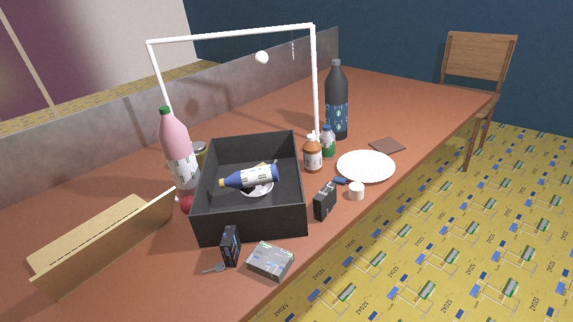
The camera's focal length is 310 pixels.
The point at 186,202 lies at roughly 93.6 cm from the camera.
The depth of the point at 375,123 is 133.8 cm.
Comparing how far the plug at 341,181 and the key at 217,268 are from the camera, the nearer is the key.
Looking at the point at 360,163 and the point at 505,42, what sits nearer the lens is the point at 360,163.
